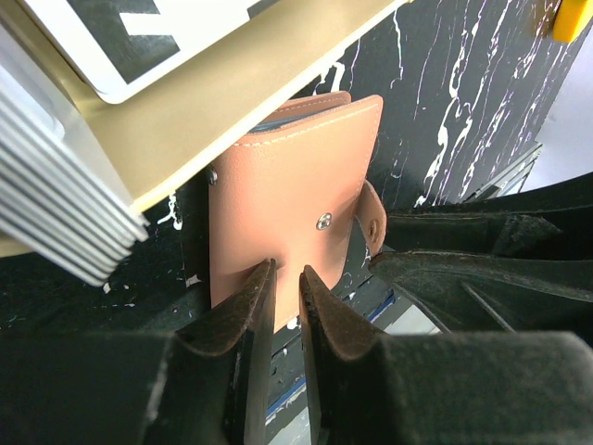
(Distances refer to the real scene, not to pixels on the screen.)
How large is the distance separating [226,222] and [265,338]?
0.128 feet

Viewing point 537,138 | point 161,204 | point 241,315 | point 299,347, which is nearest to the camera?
point 241,315

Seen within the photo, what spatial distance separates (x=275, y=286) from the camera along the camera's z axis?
15.0 cm

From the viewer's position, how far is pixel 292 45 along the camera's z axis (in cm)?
7.6

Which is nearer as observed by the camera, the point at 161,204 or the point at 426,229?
the point at 161,204

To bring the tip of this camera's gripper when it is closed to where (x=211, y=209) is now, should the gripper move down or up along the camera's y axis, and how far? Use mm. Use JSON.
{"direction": "up", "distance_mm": 24}

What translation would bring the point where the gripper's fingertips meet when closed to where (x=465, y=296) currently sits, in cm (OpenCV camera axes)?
(7.5, 1.1, 0.1)

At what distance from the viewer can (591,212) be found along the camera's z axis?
0.141 metres

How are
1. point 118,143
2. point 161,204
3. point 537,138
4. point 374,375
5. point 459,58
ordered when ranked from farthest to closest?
1. point 537,138
2. point 459,58
3. point 161,204
4. point 118,143
5. point 374,375

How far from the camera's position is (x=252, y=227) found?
0.413 feet

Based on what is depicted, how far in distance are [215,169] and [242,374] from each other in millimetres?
64

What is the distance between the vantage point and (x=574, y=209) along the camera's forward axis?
14.2 centimetres

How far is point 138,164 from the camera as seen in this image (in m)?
0.062

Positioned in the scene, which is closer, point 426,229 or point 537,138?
point 426,229

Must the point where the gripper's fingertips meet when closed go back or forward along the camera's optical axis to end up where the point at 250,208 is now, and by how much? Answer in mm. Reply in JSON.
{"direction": "back", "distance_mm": 30}

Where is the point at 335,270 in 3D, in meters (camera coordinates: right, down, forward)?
(0.024, 0.024, 0.193)

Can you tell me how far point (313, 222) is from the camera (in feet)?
0.498

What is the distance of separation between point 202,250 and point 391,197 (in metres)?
0.152

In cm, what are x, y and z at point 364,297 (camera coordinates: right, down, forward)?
(6.5, 6.3, 31.6)

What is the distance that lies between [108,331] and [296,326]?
5.27 inches

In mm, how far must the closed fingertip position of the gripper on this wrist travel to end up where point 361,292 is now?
171

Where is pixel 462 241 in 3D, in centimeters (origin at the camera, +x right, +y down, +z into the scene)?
(7.8, 0.7, 16.3)

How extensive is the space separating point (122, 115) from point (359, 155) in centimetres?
9.9

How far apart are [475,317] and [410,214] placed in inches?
2.08

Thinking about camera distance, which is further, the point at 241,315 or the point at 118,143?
the point at 241,315

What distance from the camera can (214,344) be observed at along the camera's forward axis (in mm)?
70

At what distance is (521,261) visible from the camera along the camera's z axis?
135mm
